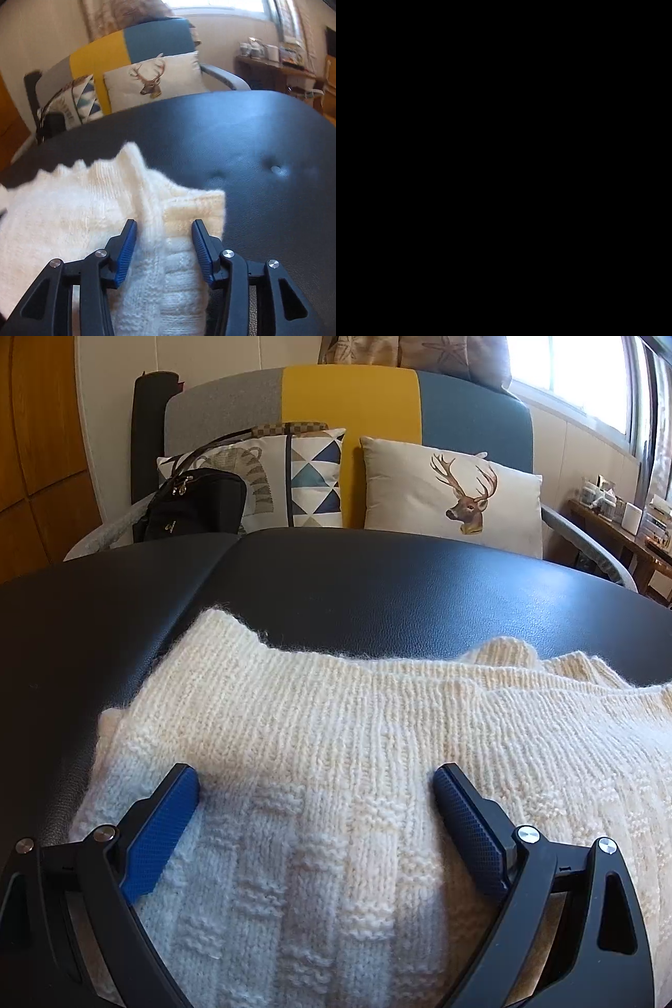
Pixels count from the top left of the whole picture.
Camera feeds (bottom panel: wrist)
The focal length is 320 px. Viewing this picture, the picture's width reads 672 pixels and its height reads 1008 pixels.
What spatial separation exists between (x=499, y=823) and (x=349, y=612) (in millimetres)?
192

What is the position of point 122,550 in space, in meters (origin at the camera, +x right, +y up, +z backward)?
(-0.307, 0.182, -0.362)

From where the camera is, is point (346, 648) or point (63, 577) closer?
point (346, 648)

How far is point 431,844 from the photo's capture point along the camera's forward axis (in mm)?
98

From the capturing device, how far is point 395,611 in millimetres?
246

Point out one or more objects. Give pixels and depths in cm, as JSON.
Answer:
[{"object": "cream knit sweater", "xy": [345, 749], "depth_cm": 12.9}]

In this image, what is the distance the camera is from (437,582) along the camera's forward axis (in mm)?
283

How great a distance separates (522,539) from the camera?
68.6 cm

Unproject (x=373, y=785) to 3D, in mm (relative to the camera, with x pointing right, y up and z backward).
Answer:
(15, -44, -117)

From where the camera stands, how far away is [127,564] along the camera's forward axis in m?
0.324

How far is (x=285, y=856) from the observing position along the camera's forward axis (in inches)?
3.73

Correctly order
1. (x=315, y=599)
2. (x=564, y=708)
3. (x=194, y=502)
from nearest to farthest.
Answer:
(x=564, y=708)
(x=315, y=599)
(x=194, y=502)

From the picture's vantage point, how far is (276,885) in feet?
0.286

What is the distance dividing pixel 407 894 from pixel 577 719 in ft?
0.441

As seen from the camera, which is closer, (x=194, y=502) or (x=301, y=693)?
(x=301, y=693)

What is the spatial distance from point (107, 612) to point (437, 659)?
304mm

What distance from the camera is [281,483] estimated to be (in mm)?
643

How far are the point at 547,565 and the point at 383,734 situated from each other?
38.1cm
